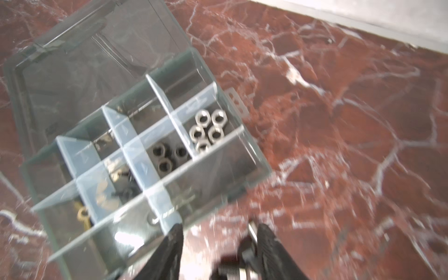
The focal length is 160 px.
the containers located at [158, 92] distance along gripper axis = 16.3 centimeters
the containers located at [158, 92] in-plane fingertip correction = left by 7.9 centimeters, up by 4.5 centimeters
